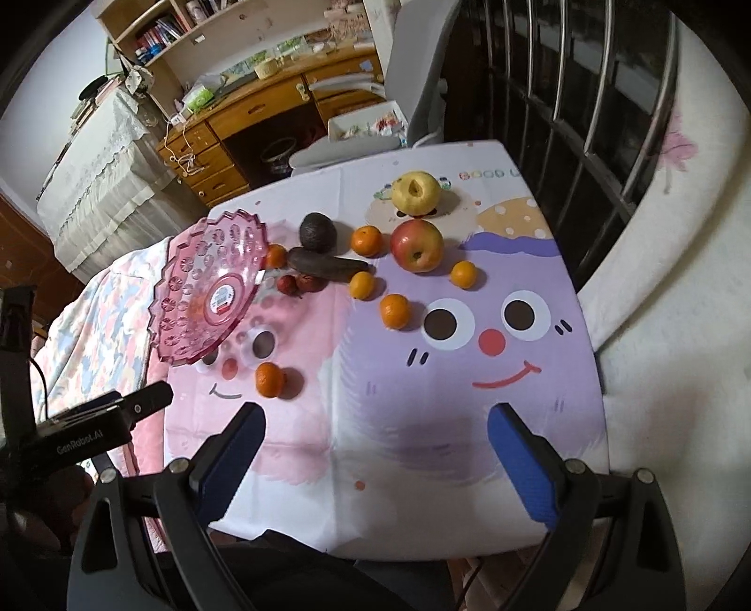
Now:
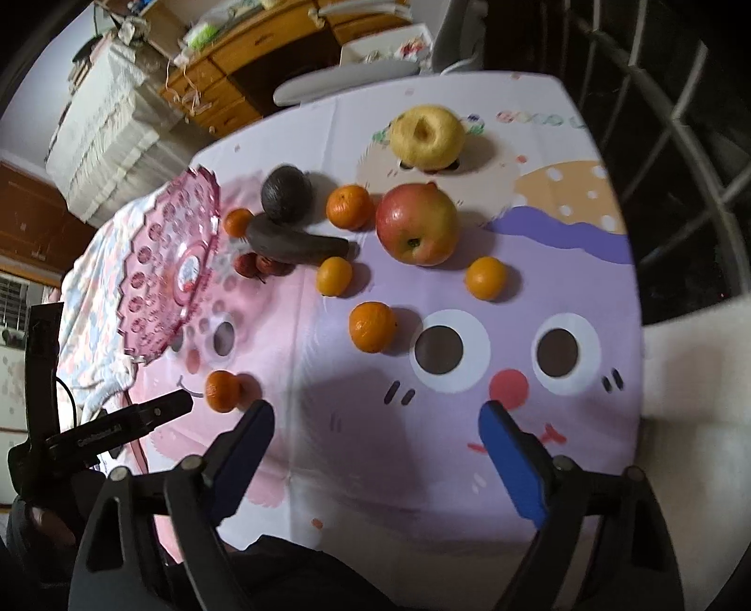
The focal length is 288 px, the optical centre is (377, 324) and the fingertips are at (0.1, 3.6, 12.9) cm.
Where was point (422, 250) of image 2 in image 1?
[422, 259]
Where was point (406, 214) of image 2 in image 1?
[412, 237]
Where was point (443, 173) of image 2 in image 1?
[427, 217]
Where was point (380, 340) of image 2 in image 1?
[402, 319]
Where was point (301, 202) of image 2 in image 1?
[330, 238]
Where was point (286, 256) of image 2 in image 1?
[327, 272]
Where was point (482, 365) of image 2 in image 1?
[471, 329]
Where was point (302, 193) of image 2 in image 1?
[331, 232]
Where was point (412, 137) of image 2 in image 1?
[408, 193]
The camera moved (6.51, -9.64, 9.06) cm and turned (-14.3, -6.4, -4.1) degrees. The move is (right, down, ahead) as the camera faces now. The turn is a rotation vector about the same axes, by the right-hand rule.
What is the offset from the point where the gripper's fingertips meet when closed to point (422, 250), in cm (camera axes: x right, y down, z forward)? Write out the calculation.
Match in image 1: (422, 259)
Lens distortion: small
Without the rotation = (422, 259) rotated by (14.3, 6.4, 4.1) degrees = (470, 179)
Disparity in y = 179 - 250 = -71 px
Pixels from centre = 179 - 324 = -145 px
Depth = (focal length * move down - pixels from centre * move ahead) / disparity = (288 * (-9.64) - (-145) * 9.06) / (-71) = (-2776.32 - (-1313.7)) / (-71) = -1462.62 / (-71) = 20.6 cm
Right of the camera ~ 3.3 cm
Down from the camera ~ -5.5 cm
Offset = (right, down, depth) - fingertips = (3.3, -5.5, 20.6) - (0.1, 3.6, 12.9) = (3.2, -9.1, 7.7) cm
Would closing now pinch that exact spot? no
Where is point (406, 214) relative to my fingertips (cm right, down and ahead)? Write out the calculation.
Match in image 1: (412, 237)
Lens distortion: small
Without the rotation = (412, 237) rotated by (14.3, 6.4, 4.1) degrees = (461, 152)
Disparity in y = 152 - 214 = -62 px
Pixels from centre = 152 - 324 = -172 px
Depth = (focal length * move down - pixels from centre * move ahead) / disparity = (288 * (-9.64) - (-172) * 9.06) / (-62) = (-2776.32 - (-1558.32)) / (-62) = -1218 / (-62) = 19.6 cm
Right of the camera ~ 2.1 cm
Down from the camera ~ -7.9 cm
Offset = (right, down, depth) - fingertips = (2.1, -7.9, 19.6) - (0.1, 3.6, 12.9) = (2.0, -11.5, 6.7) cm
Would closing now pinch that exact spot? no
